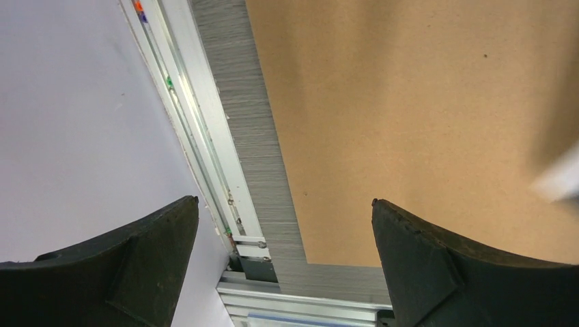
fingertip advance needed to reach the brown backing board at pixel (422, 88) (inches): 3
the brown backing board at pixel (422, 88) offset left or right of the gripper (inches; count right as positive): +4
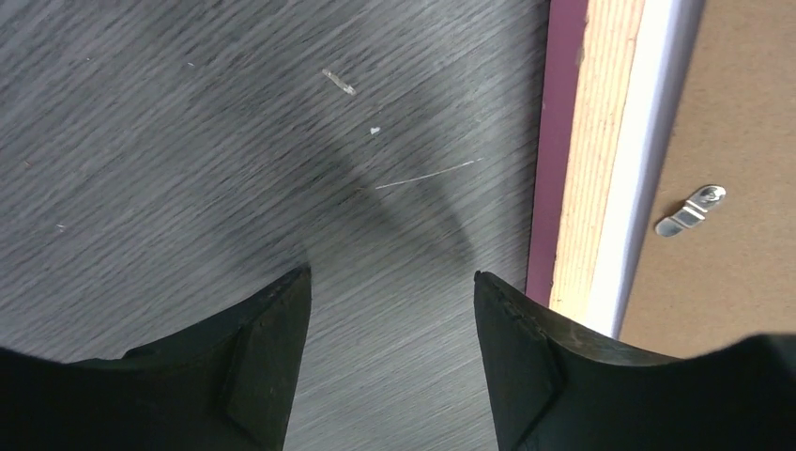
fingertip advance needed to reach the small metal clip at pixel (703, 201) (inches): 1
the pink strip at pixel (540, 267) offset left or right of the gripper (inches; count right as positive): +2
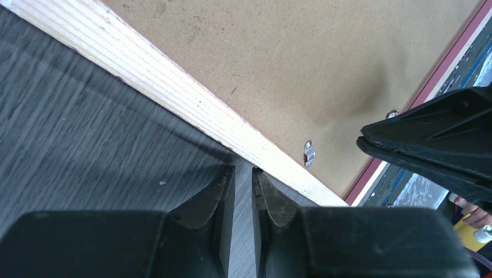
fingertip advance needed to reach the pink strip at pixel (440, 72) (inches): 5
the pink strip at pixel (440, 72) offset left or right of the gripper (inches; count right as positive): +8
